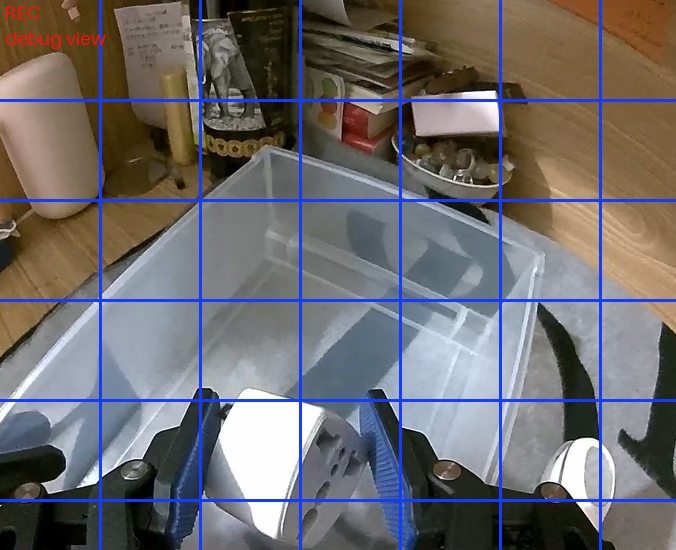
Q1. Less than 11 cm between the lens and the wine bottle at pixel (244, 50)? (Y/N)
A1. N

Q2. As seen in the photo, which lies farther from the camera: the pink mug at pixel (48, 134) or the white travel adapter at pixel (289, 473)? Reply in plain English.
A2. In terms of distance to the camera, between the pink mug at pixel (48, 134) and the white travel adapter at pixel (289, 473) the larger belongs to the pink mug.

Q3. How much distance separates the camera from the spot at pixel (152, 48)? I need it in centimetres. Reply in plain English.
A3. In camera coordinates, the spot at pixel (152, 48) has a depth of 28.6 cm.

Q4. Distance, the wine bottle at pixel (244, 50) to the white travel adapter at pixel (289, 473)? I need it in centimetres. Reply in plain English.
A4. Going straight from the wine bottle at pixel (244, 50) to the white travel adapter at pixel (289, 473) covers 23.6 cm.

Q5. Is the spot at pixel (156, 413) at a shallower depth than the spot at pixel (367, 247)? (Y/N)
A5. Y

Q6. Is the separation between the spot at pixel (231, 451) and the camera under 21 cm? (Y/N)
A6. Y

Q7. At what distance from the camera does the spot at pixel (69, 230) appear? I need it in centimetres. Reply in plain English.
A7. The camera sees the spot at pixel (69, 230) at a depth of 27.2 cm.

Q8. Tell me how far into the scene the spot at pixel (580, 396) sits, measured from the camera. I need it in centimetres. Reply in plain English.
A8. Relative to the camera, the spot at pixel (580, 396) sits at a depth of 20.0 cm.

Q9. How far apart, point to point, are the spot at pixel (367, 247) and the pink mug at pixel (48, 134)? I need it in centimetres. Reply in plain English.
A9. The distance of the spot at pixel (367, 247) from the pink mug at pixel (48, 134) is about 27.0 cm.

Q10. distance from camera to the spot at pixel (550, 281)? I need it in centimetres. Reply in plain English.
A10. The spot at pixel (550, 281) is at a depth of 26.3 cm.

